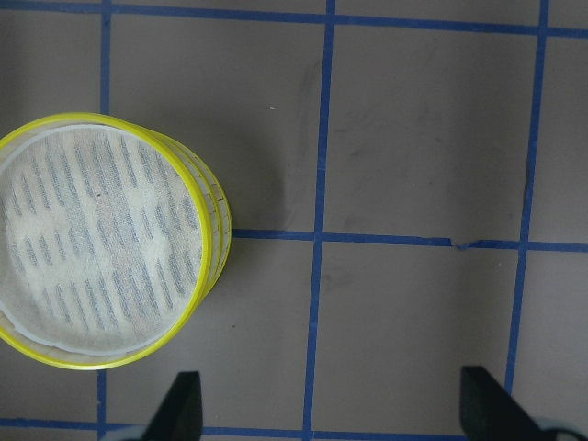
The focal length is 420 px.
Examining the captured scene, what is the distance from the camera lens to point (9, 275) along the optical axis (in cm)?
39.3

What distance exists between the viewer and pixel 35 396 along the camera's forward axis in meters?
0.497

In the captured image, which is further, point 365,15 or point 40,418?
point 40,418

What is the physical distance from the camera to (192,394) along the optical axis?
133mm

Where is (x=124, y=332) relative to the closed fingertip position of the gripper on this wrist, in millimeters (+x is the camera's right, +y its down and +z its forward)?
(-176, 48, 241)

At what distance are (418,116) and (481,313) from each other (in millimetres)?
240

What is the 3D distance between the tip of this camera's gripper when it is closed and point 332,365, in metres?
0.359

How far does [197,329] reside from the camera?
492 millimetres

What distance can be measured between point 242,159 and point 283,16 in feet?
0.525

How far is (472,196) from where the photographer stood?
0.482 meters

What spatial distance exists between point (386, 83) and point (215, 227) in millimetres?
249

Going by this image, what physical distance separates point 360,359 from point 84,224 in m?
0.332

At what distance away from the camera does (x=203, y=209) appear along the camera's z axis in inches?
14.05

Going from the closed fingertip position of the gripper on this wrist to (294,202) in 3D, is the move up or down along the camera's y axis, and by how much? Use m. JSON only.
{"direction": "up", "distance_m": 0.077}

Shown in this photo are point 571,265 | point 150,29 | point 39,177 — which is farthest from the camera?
point 571,265

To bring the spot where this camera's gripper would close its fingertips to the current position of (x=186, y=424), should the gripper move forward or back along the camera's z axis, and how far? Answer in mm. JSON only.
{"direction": "back", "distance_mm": 33}

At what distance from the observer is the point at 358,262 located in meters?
0.487

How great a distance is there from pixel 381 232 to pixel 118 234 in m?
0.277

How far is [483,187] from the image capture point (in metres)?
0.481

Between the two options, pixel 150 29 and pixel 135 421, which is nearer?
pixel 150 29

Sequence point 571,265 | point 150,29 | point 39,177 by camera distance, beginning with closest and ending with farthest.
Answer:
point 39,177 → point 150,29 → point 571,265

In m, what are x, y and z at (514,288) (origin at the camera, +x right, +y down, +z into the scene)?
(0.250, 0.082, 0.493)

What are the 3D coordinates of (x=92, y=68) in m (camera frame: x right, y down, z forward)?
(-0.226, -0.163, 0.462)

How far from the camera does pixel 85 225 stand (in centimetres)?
39.3

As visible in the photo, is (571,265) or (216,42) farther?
(571,265)

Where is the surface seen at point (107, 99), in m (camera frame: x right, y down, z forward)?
(-0.211, -0.130, 0.466)

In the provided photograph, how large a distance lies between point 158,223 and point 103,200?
0.054 m
